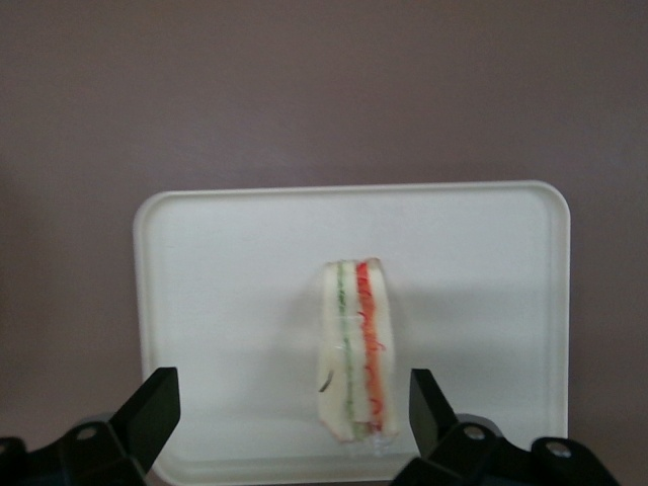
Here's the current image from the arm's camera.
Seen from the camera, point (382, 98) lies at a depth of 13.4 in.
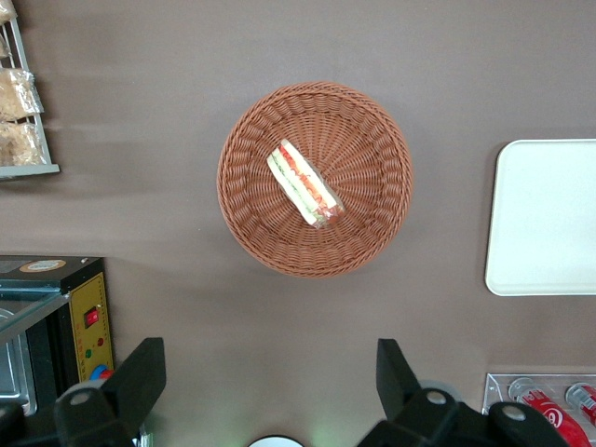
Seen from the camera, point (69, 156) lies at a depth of 23.4 in.
